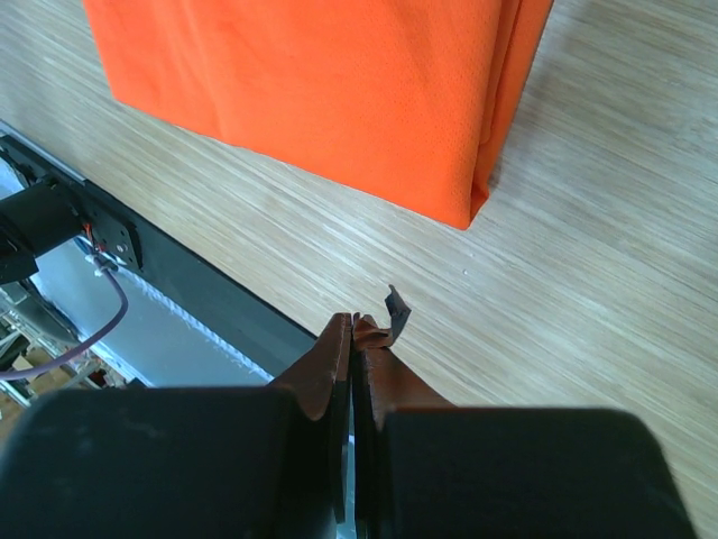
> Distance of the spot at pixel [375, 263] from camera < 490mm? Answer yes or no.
Yes
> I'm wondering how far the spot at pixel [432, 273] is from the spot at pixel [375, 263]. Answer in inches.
Between the spot at pixel [375, 263] and the spot at pixel [432, 273], the distance is 1.5in.
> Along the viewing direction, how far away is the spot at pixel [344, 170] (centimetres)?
The spot at pixel [344, 170] appears at a camera distance of 19.9cm.
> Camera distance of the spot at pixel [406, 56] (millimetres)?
Seen from the camera, the spot at pixel [406, 56] lies at a depth of 151mm.
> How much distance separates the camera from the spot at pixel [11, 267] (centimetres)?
The spot at pixel [11, 267] is at a depth of 39.8cm.
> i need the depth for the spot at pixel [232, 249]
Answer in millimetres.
The spot at pixel [232, 249] has a depth from the camera of 353mm.
